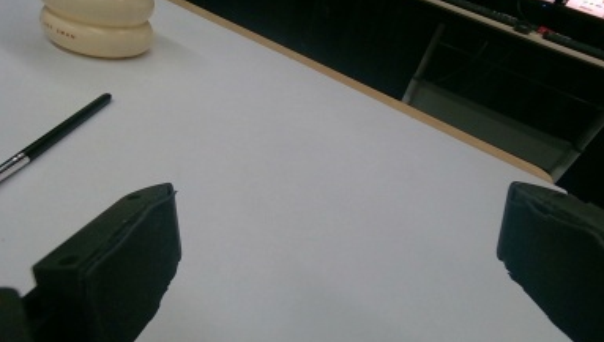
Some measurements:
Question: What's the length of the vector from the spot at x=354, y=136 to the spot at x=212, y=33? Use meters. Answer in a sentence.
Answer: Measured point to point, the spot at x=354, y=136 and the spot at x=212, y=33 are 0.292 meters apart.

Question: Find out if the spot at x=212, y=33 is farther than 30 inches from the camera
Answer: No

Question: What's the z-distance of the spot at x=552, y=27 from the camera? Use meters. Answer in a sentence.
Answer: Seen from the camera, the spot at x=552, y=27 lies at a depth of 1.352 meters.

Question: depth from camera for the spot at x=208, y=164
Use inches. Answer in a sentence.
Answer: The distance from the camera to the spot at x=208, y=164 is 10.3 inches.

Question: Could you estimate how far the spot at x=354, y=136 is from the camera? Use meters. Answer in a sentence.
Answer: The spot at x=354, y=136 has a depth from the camera of 0.367 meters.

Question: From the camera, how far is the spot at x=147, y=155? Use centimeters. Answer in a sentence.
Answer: The spot at x=147, y=155 has a depth from the camera of 25.1 centimeters.

